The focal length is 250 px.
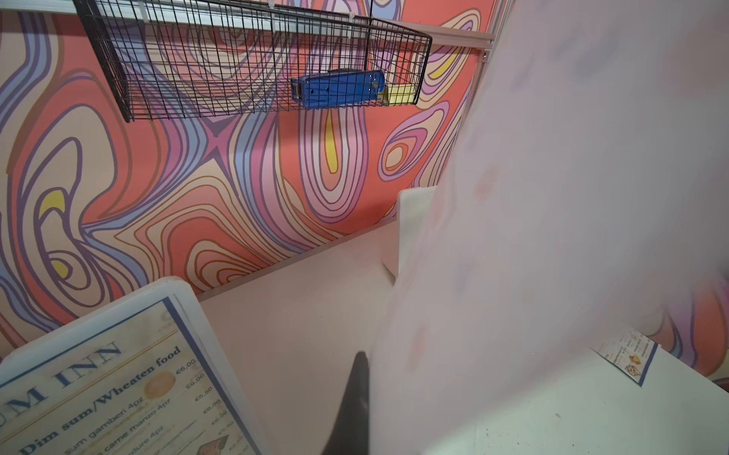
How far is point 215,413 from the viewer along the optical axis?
0.756 feet

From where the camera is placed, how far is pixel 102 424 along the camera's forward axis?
0.560 feet

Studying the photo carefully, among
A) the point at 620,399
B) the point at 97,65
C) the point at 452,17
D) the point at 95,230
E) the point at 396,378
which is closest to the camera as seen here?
the point at 396,378

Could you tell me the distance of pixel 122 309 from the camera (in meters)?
0.167

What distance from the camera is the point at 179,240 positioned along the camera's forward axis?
47.5 cm

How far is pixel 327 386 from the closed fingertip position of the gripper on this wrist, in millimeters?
384

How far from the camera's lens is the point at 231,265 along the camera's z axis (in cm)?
56.5

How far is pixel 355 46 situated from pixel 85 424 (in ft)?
1.835

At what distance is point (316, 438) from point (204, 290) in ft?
1.207

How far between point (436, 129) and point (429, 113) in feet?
0.194

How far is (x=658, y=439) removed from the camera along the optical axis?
15.84 inches

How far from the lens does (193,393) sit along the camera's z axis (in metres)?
0.213

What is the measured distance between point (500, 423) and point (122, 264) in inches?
26.31

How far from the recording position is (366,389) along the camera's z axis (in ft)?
0.248

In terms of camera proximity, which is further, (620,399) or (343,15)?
(620,399)

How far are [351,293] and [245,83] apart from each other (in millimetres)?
423

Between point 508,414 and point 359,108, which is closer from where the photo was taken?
point 508,414

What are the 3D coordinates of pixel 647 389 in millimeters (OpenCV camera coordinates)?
(510, 280, 459)

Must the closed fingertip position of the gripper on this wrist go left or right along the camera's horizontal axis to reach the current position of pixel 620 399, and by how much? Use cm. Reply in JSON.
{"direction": "right", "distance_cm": 44.2}

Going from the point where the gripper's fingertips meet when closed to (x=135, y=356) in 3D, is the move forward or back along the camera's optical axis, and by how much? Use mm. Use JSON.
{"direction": "forward", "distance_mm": 83}

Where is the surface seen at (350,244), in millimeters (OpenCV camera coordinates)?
(-41, 52, 685)

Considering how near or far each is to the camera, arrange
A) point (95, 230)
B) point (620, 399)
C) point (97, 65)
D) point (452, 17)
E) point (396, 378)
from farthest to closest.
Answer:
point (452, 17), point (620, 399), point (95, 230), point (97, 65), point (396, 378)

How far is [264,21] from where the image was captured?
0.356 metres

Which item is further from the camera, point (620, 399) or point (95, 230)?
point (620, 399)

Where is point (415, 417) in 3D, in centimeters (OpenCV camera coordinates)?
(1.2, 4.4, 6.2)

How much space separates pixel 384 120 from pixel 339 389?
1.782ft

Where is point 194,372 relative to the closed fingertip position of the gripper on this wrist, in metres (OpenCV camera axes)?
(-0.142, 0.065, 0.115)
